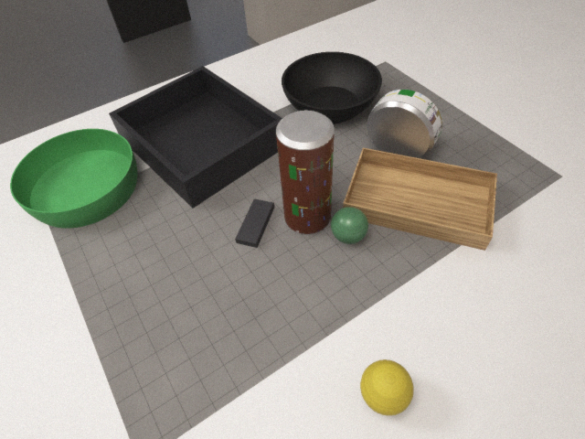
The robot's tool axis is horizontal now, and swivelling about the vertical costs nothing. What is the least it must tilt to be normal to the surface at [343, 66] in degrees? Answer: 28°
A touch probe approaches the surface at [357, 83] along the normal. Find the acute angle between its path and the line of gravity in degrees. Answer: 52°
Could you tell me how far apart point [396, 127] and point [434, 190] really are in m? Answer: 0.088 m
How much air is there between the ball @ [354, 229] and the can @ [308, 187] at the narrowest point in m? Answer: 0.006 m
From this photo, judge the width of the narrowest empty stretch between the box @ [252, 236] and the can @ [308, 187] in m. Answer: 0.015 m
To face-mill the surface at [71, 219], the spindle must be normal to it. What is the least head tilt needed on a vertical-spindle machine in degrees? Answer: 83°
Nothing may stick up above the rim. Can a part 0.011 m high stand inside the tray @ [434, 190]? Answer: yep
